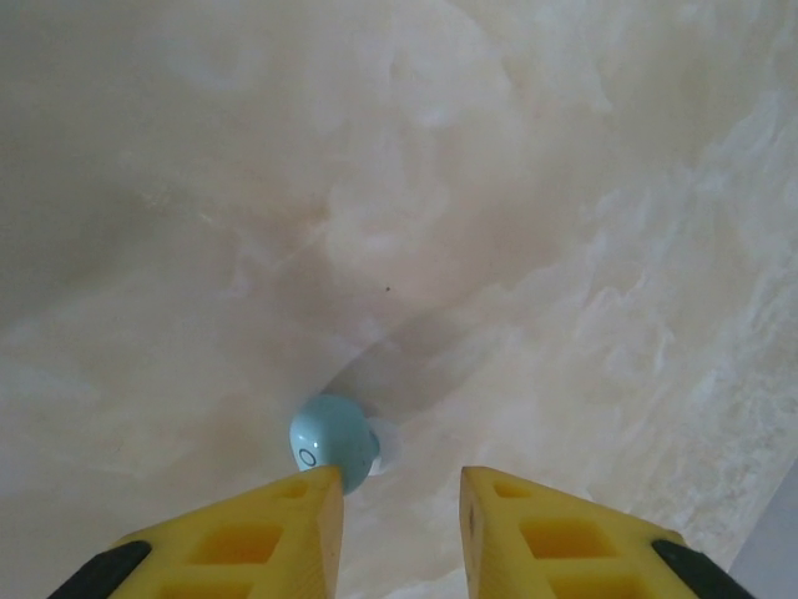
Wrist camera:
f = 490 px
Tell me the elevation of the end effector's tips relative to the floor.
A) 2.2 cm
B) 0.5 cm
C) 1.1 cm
A) 2.2 cm
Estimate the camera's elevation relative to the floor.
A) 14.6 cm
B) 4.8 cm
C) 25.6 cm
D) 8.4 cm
D) 8.4 cm
